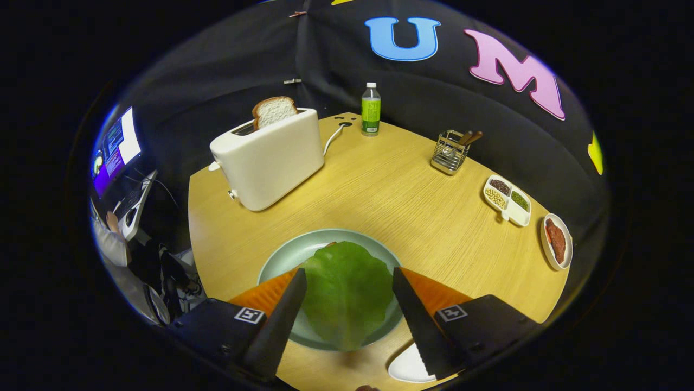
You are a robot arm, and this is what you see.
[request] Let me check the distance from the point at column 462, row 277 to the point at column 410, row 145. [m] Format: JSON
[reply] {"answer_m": 0.453}
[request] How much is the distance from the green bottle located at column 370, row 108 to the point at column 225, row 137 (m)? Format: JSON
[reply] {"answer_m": 0.420}
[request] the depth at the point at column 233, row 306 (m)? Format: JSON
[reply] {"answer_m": 0.066}
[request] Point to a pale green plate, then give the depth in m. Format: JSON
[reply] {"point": [280, 260], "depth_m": 0.221}
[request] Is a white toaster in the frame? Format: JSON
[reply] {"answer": true}
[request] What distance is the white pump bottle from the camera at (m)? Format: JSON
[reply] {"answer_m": null}
